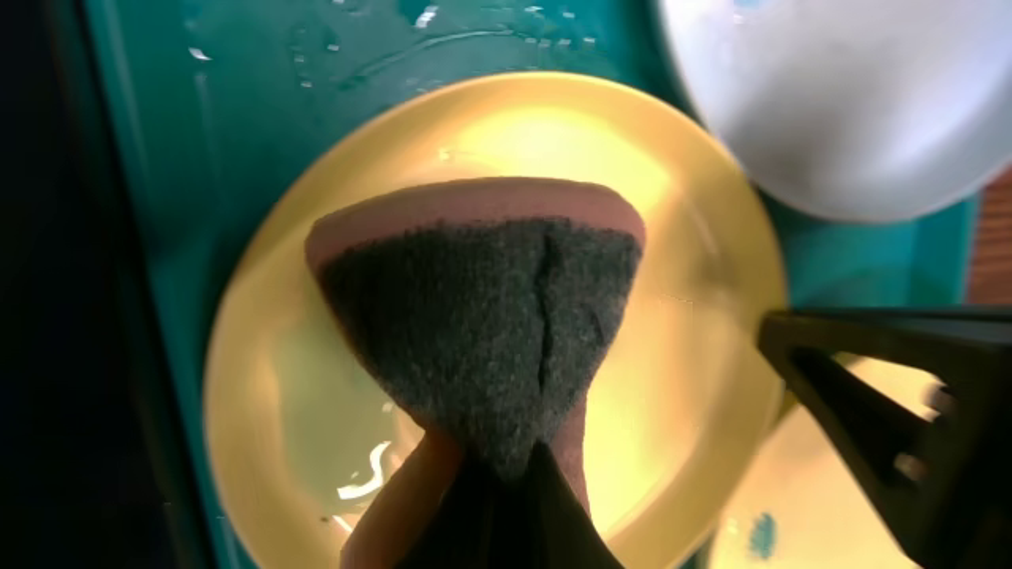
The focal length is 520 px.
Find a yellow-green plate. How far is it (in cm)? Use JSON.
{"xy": [310, 435], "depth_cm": 15.6}
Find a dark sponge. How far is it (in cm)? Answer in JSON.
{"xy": [479, 305], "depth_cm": 8.0}
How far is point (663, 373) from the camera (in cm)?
19.2
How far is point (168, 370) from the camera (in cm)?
14.1
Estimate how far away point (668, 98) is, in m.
0.173
